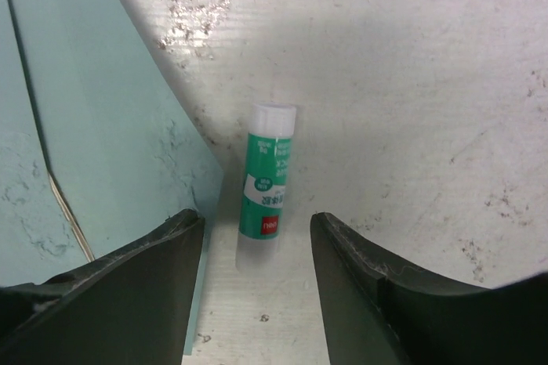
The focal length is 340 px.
Measure the width of the green glue stick from the image. -> 1.8 cm
Estimate the camera's range to the green glue stick. -> 14.1 cm
